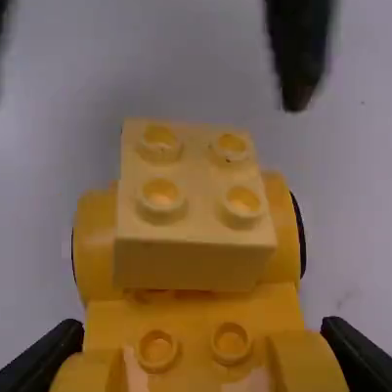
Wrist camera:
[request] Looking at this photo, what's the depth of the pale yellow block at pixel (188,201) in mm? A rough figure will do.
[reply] Around 78 mm
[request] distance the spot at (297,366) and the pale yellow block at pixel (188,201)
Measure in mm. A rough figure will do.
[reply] Around 38 mm
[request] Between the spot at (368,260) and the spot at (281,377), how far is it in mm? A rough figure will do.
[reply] Around 61 mm
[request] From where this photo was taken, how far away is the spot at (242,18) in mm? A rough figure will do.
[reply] Around 227 mm
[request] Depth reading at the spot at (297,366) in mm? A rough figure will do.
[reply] Around 71 mm
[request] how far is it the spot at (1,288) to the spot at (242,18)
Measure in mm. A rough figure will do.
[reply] Around 193 mm
